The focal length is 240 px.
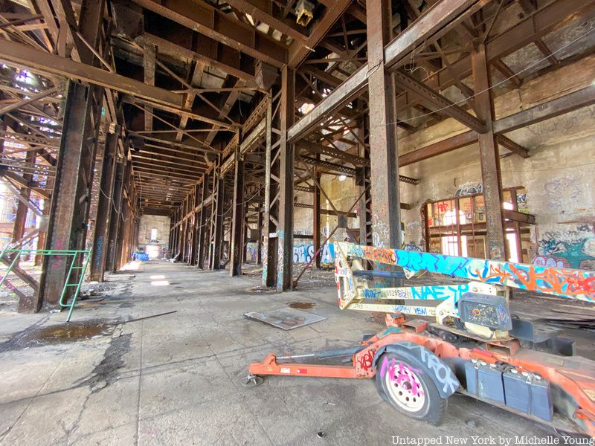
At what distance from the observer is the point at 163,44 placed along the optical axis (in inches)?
282

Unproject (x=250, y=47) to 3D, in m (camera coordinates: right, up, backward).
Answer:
(-1.45, 5.41, -7.44)

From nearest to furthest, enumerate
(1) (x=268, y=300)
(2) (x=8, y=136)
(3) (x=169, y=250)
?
(1) (x=268, y=300), (2) (x=8, y=136), (3) (x=169, y=250)

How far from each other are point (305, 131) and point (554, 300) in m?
8.52

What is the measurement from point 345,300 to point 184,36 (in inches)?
353

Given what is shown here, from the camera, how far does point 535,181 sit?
30.9 ft

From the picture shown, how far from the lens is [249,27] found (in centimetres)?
744

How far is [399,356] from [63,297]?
21.3 feet

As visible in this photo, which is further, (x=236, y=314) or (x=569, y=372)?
(x=236, y=314)

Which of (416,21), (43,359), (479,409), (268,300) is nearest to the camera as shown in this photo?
(479,409)

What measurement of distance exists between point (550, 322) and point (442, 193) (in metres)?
9.60

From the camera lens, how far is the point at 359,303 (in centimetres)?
290

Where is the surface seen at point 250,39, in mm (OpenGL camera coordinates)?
(-1455, 5649, -7445)

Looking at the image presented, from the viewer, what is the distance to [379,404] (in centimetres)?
208

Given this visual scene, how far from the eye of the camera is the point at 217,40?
7238mm

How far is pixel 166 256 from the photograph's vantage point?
32.7 metres

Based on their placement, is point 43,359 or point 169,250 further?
point 169,250

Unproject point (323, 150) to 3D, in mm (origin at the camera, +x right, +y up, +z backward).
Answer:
(936, 2570, -8562)

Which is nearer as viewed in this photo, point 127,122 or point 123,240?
point 127,122

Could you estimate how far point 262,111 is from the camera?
10047 millimetres

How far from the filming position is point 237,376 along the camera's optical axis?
250cm

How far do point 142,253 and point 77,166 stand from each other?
26.1 meters

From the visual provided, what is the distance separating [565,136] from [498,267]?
11296mm
